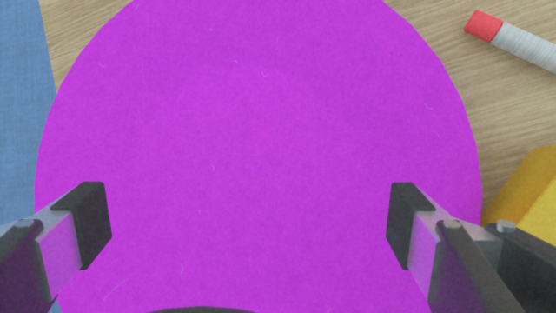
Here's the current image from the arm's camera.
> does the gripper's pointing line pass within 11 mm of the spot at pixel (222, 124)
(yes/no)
No.
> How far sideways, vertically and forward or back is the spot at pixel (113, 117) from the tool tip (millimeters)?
90 mm to the left, 13 mm up, 99 mm forward.
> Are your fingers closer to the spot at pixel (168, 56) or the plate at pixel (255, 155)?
The plate.
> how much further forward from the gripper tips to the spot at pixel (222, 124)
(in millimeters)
86 mm.
